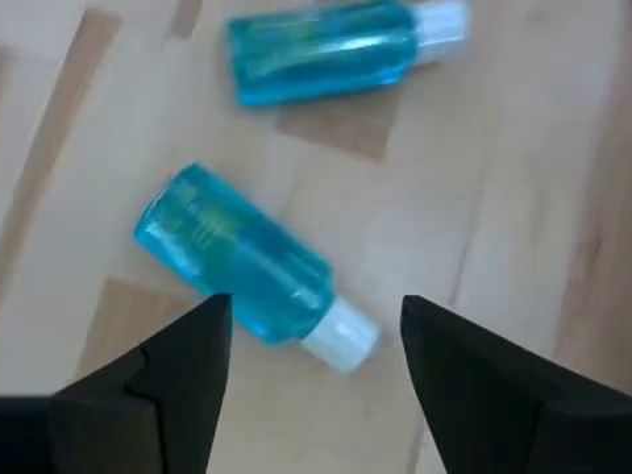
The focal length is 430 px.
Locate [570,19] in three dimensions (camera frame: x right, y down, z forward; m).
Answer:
(0.111, -0.096, 0.197)

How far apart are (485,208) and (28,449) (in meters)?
0.177

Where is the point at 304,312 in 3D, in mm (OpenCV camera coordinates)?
(-4, 26, 144)

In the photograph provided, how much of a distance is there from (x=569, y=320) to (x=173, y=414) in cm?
17.2

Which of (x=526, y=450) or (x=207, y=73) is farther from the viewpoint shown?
(x=207, y=73)

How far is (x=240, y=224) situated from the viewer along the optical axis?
5.67 inches

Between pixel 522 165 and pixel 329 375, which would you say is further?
pixel 522 165

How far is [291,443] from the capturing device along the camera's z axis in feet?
0.519

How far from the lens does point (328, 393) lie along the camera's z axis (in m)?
0.162

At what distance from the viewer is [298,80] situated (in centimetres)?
15.9

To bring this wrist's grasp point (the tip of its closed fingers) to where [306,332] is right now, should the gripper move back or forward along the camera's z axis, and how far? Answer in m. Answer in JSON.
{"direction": "forward", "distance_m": 0.036}

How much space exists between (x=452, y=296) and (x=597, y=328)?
6.2 cm

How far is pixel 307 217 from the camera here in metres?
0.168

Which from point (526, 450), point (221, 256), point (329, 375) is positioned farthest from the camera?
point (329, 375)

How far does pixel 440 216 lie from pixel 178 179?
0.104 metres

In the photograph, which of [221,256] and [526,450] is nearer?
[526,450]

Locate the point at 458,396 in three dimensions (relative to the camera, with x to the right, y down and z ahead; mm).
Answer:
(26, 29, 80)

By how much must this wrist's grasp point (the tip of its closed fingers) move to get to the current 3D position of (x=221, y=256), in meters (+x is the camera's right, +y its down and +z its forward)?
(-0.032, -0.013, 0.032)

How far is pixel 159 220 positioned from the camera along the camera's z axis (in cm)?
14.1

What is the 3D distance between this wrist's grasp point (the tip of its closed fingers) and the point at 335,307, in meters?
0.039

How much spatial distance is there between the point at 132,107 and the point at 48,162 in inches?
1.51

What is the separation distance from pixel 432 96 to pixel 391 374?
11.4cm

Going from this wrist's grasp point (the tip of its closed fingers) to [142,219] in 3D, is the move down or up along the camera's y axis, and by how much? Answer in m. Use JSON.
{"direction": "up", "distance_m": 0.025}

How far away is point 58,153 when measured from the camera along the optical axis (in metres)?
0.154

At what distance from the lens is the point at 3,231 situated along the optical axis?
0.486 feet

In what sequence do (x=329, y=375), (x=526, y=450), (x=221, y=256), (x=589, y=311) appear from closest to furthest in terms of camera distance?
(x=526, y=450) < (x=221, y=256) < (x=329, y=375) < (x=589, y=311)

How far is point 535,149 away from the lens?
188 mm
